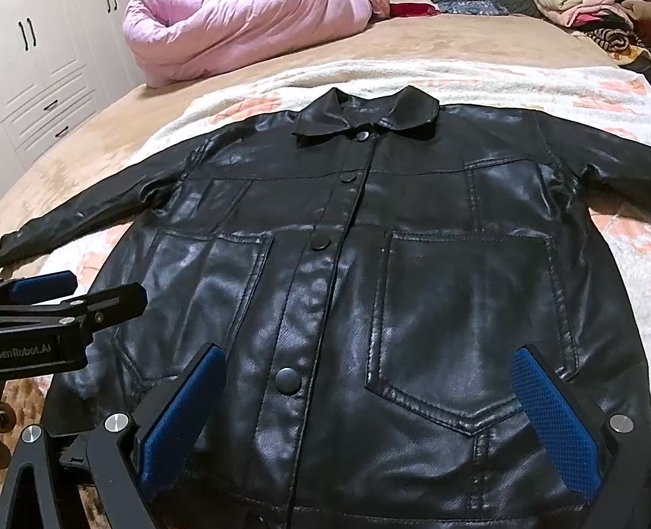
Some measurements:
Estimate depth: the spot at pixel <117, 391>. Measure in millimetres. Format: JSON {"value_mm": 217}
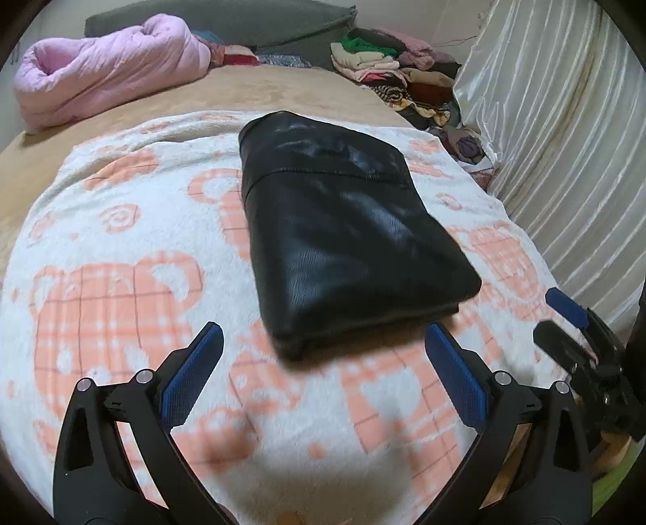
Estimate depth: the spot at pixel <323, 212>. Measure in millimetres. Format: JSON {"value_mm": 202}
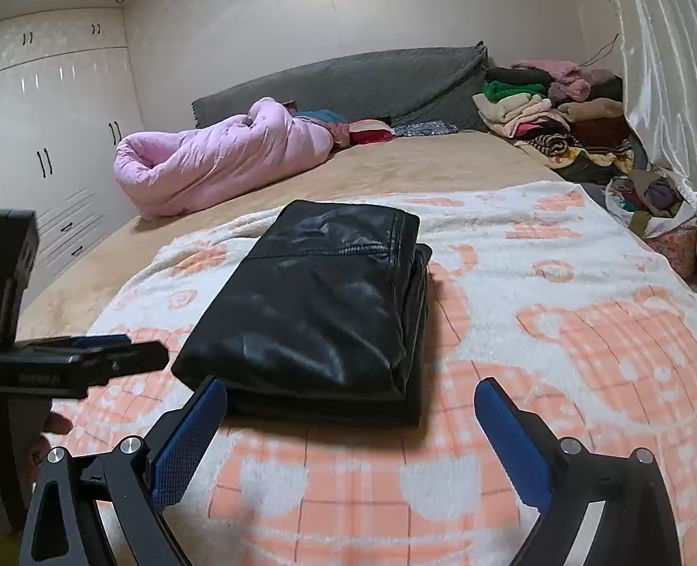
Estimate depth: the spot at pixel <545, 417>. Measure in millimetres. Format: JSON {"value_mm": 190}
